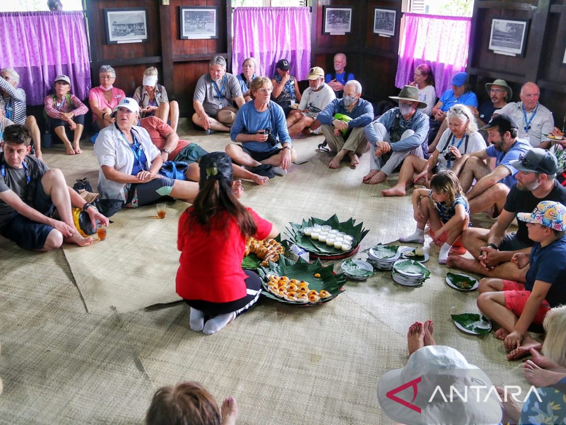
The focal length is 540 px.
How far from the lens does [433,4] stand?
7811mm

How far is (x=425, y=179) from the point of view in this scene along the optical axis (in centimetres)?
563

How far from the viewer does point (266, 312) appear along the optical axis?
11.8 feet

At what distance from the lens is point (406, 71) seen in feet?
27.1

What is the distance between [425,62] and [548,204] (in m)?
5.27

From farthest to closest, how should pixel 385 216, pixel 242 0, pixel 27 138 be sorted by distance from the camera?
pixel 242 0, pixel 385 216, pixel 27 138

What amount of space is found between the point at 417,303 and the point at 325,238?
3.20 ft

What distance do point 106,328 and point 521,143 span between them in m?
3.80

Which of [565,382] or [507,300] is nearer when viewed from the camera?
[565,382]

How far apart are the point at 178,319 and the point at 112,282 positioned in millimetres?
699

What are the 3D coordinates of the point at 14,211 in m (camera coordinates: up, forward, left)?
(0.01, 4.24, 2.11)

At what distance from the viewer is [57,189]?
13.9ft

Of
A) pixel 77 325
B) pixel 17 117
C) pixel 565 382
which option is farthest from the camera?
pixel 17 117

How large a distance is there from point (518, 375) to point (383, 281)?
3.93 feet

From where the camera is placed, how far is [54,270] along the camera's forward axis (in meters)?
4.05

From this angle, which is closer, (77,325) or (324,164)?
(77,325)

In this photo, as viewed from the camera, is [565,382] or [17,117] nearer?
[565,382]

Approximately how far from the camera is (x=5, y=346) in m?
3.22

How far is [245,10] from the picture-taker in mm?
8322

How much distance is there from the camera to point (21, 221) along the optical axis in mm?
4212

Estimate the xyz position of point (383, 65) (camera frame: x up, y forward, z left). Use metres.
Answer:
(2.45, 8.96, -1.67)

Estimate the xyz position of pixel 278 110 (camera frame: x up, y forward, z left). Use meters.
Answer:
(1.13, 5.96, 0.05)

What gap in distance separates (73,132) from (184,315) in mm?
4636
